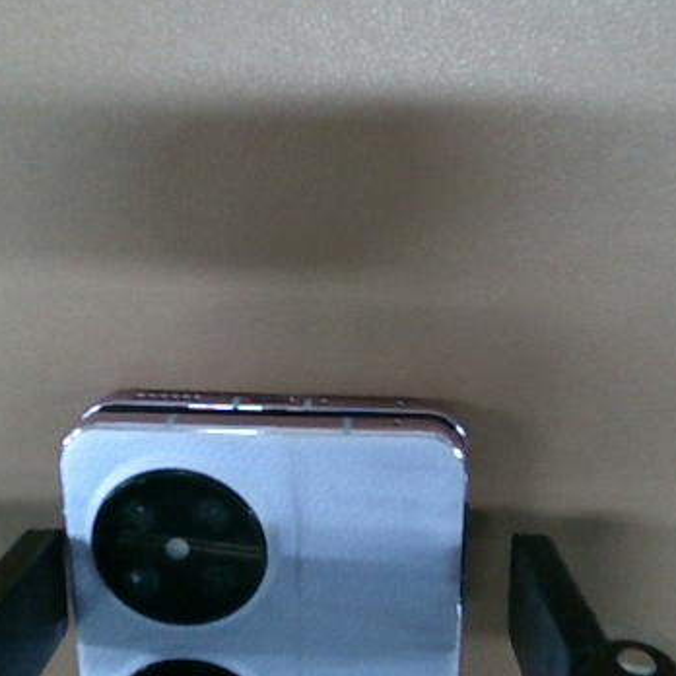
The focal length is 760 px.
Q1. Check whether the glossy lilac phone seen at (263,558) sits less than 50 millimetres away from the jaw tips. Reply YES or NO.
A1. YES.

